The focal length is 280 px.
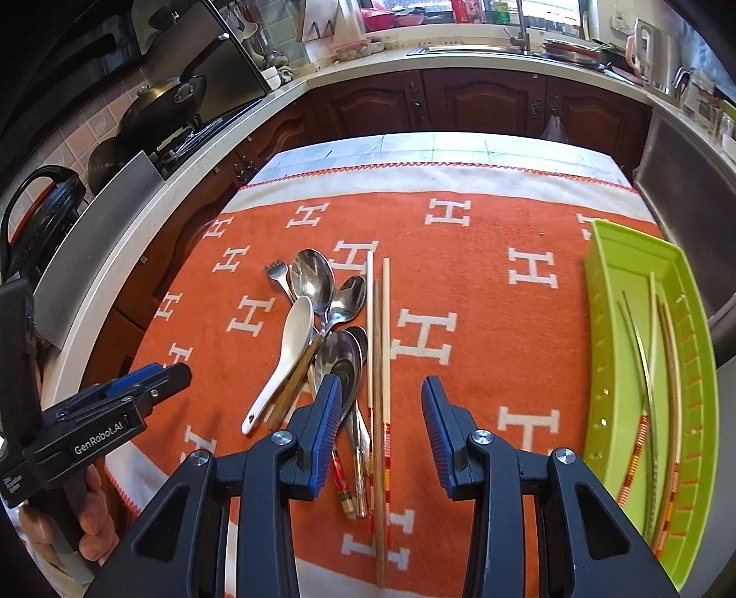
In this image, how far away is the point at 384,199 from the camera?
32.4 cm

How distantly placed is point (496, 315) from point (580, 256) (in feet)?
0.397

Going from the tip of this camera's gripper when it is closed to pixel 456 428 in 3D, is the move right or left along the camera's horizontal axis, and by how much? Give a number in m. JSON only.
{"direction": "right", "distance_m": 0.023}

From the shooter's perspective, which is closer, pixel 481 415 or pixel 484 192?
pixel 481 415

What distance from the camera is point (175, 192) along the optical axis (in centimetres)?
35.6

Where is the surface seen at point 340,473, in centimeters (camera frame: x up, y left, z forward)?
(-10.9, 2.7, 17.1)

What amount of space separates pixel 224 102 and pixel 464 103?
0.794 meters

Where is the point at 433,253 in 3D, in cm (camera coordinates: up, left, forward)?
(5.8, -5.1, 26.1)

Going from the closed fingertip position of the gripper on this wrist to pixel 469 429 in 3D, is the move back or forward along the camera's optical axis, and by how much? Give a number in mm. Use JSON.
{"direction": "back", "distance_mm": 47}

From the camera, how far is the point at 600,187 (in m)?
0.274

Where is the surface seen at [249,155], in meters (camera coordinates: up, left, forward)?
(0.373, 0.306, 0.536)

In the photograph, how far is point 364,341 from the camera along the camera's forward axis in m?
0.217

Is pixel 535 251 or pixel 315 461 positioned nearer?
pixel 315 461

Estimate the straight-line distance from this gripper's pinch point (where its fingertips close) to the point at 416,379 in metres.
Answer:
0.077

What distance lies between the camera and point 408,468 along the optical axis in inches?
6.61

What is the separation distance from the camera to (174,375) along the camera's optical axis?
153 millimetres

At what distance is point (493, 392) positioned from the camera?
0.601ft

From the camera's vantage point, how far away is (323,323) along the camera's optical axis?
23.7cm

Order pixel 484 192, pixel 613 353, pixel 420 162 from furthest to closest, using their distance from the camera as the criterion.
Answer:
1. pixel 420 162
2. pixel 484 192
3. pixel 613 353

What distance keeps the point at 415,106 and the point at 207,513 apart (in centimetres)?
95.7

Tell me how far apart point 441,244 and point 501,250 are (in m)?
0.059

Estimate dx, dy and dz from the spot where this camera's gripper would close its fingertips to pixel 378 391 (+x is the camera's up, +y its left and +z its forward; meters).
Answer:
(-0.019, 0.002, 0.069)

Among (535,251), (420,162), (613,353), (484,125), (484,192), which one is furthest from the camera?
(484,125)

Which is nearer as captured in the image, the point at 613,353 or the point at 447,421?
the point at 447,421

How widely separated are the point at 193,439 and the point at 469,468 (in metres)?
0.255

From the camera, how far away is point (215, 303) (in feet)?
0.960

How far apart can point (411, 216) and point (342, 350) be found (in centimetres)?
17.2
